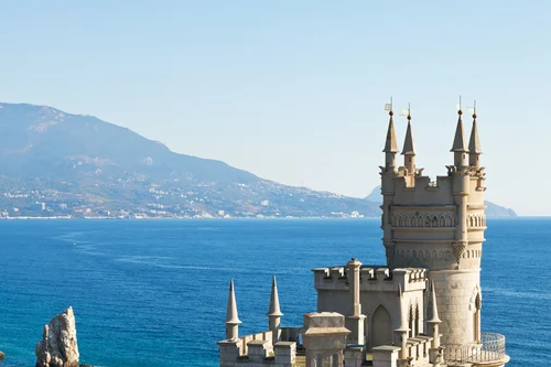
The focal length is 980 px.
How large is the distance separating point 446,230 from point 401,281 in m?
4.05

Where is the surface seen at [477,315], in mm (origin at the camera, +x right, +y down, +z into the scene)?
(8724, 5706, 42038)

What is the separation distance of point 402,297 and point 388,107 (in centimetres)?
911

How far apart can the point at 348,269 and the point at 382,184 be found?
5.85m

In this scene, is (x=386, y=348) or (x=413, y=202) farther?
(x=413, y=202)

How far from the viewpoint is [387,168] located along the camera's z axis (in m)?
41.9

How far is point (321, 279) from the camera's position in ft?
129

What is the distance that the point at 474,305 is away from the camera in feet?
136

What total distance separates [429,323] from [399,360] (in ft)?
11.3

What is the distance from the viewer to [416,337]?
3762 cm

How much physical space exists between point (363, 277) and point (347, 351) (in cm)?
420

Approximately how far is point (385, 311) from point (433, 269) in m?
3.68

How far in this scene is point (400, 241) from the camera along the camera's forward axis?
136 ft

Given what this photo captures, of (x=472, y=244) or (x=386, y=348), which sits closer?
(x=386, y=348)

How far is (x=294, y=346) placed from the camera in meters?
35.8

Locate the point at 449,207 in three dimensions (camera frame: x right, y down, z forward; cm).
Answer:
(724, 101, 4064)

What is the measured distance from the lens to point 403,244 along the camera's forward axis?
136 ft

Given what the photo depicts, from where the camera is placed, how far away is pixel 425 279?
40.2 meters

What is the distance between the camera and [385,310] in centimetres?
3823

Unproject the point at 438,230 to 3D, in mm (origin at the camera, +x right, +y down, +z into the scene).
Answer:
(6784, 1978, 40680)
